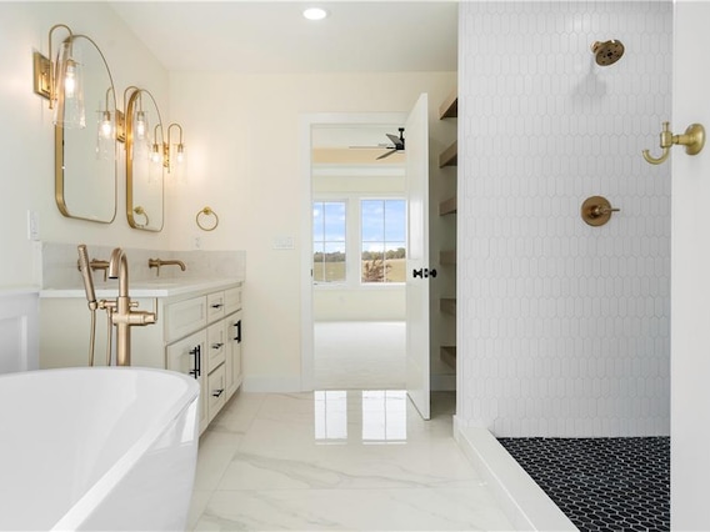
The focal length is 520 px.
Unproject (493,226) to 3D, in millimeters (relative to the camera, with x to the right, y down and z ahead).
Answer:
(708, -202, 2704)

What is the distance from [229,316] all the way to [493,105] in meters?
2.06

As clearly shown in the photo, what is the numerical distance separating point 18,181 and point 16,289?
1.40 feet

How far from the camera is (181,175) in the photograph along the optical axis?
3.79 meters

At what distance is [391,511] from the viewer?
2018mm

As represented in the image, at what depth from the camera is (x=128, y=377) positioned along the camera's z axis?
170 centimetres

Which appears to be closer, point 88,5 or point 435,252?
point 88,5

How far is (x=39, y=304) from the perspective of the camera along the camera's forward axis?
7.15 ft

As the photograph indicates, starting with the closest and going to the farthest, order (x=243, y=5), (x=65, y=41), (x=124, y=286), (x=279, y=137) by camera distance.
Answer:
(x=124, y=286)
(x=65, y=41)
(x=243, y=5)
(x=279, y=137)

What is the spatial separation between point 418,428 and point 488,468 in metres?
0.86

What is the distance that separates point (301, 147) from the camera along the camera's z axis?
394cm

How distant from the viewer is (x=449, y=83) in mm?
3958

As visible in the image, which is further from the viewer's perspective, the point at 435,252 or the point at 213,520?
the point at 435,252

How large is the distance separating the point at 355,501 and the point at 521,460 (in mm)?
807

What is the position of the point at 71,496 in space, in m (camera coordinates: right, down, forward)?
(-0.83, 0.67, 1.52)

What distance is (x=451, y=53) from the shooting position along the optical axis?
359 centimetres

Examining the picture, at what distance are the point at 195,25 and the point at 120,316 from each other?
2.02m

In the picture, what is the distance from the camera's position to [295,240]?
156 inches

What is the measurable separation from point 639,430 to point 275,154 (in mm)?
2927

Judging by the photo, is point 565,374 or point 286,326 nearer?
point 565,374

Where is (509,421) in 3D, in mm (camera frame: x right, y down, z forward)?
(794, 801, 2713)

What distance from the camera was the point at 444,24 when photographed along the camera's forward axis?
3.15 metres

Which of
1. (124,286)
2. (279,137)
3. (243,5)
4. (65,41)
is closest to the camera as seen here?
(124,286)
